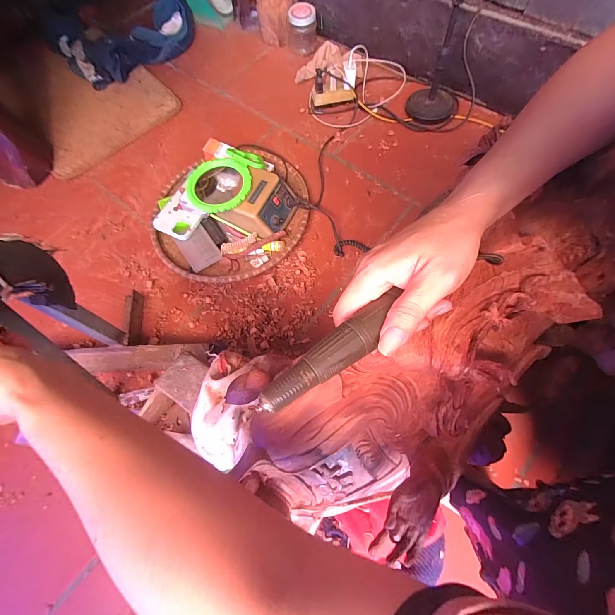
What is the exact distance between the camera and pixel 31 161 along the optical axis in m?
0.691

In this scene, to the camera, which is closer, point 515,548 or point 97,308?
point 515,548

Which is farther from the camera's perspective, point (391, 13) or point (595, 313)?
point (391, 13)

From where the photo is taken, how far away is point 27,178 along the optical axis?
701 millimetres

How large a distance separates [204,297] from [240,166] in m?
0.271

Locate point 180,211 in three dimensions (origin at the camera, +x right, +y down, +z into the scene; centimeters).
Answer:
(-25.6, -19.3, 61.1)

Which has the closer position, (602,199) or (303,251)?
(602,199)

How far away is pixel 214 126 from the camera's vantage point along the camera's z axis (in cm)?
77.3

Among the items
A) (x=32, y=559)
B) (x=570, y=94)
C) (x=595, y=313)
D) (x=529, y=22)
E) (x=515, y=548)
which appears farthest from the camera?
(x=529, y=22)

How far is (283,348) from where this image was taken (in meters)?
0.555

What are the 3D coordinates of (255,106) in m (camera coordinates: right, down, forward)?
(-0.135, -0.522, 0.785)

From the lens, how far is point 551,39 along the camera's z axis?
559 millimetres

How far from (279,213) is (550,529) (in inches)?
22.73

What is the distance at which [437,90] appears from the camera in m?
0.723

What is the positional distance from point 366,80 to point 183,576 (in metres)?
0.984

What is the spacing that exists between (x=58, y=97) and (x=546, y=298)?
117.5cm

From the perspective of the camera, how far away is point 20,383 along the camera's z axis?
21.4 centimetres

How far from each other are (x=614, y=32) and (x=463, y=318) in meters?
0.233

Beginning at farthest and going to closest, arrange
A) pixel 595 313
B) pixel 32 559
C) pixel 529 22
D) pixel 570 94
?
1. pixel 529 22
2. pixel 32 559
3. pixel 595 313
4. pixel 570 94

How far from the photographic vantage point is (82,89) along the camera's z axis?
2.667 ft

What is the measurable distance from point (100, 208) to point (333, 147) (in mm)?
554

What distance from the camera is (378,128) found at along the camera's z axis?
717 mm

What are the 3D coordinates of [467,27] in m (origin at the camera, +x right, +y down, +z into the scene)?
(0.334, -0.584, 0.632)
